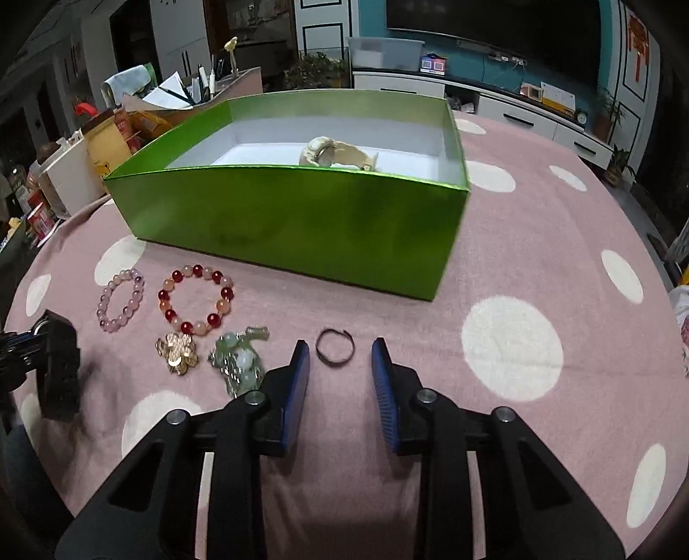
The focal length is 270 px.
Query: What depth does the camera see the surface at x=335, y=137 at? Tell me briefly.
Result: The surface at x=335, y=137 is at a depth of 28.4 cm.
Query: Estimate the real-world distance between the surface at x=467, y=178 and the surface at x=272, y=451. Answer in a sentence.
Result: Measured in 3D, the distance from the surface at x=467, y=178 to the surface at x=272, y=451 is 12.1 cm.
Query: From the camera's point of view, is the surface at x=404, y=441 or the surface at x=467, y=178 farther away? Answer in a sentence.
Result: Seen from the camera, of the surface at x=467, y=178 and the surface at x=404, y=441 the further one is the surface at x=467, y=178.
Query: Tell me how far into the scene the surface at x=342, y=414 sits, measured from the camera. Answer in a sentence.
Result: As far as I can tell, the surface at x=342, y=414 is 11.1 cm from the camera.
Query: From this vantage point, how far off is the surface at x=443, y=359? Answer in a sentence.
Result: The range from the camera to the surface at x=443, y=359 is 12.5 cm.
Query: Does the surface at x=272, y=451 lie beyond 10 cm of the camera?
Result: nope
Query: Estimate the camera's range to the surface at x=455, y=126. Answer in a sentence.
Result: Along the camera's viewing axis, the surface at x=455, y=126 is 14.6 cm out.
